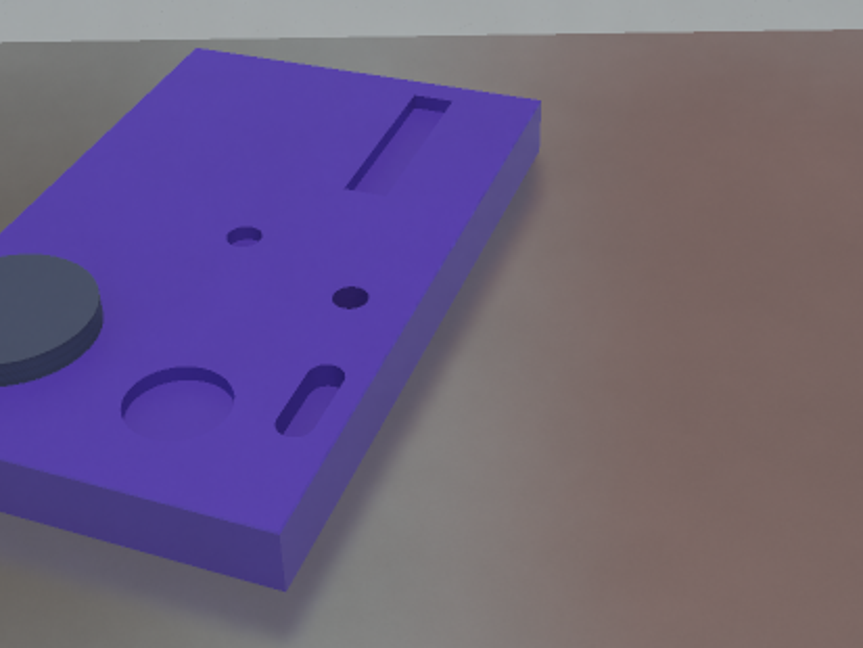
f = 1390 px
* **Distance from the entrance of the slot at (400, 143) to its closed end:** 0.005 meters
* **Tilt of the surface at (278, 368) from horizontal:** 0°
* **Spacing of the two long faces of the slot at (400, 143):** 0.014 meters
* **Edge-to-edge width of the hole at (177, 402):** 0.029 meters
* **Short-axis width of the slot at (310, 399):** 0.010 meters
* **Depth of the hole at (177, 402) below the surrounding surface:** 0.005 meters
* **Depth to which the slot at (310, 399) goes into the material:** 0.007 meters
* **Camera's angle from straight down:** 52°
